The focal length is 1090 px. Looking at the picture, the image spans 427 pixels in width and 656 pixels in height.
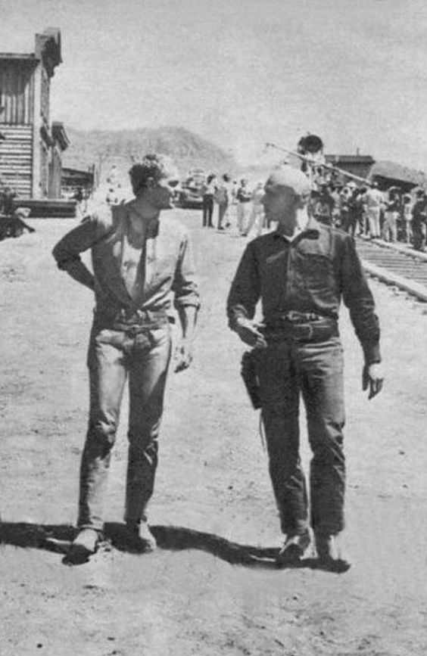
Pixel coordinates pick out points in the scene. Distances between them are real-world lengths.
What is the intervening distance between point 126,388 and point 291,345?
16.3 ft

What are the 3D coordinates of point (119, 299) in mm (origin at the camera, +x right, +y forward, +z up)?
(-435, 5055, 134)

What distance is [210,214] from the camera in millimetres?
25953

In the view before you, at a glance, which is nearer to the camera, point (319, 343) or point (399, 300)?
point (319, 343)

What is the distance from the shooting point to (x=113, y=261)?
507cm

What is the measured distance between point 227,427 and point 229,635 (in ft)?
13.7

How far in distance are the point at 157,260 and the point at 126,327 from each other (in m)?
0.35

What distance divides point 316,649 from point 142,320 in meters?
1.74

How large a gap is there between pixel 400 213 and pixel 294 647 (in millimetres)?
22213

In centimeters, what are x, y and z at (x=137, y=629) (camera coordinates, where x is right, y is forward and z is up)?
(-29, 413, -115)

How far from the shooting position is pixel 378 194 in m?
23.5

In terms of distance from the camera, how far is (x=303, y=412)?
8.82m

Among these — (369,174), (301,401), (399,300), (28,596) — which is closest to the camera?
(28,596)

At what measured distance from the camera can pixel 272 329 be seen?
5.11 metres

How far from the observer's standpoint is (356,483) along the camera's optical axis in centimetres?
679

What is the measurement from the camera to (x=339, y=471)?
5.05 m

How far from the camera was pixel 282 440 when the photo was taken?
5.09 meters

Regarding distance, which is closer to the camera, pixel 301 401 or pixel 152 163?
pixel 152 163

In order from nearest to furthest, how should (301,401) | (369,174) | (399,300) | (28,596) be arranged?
(28,596)
(301,401)
(399,300)
(369,174)

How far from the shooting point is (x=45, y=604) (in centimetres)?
432

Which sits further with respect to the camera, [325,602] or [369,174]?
[369,174]

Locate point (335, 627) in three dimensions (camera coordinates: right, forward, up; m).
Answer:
(0.48, 4.29, -1.18)

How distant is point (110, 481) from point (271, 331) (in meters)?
1.91
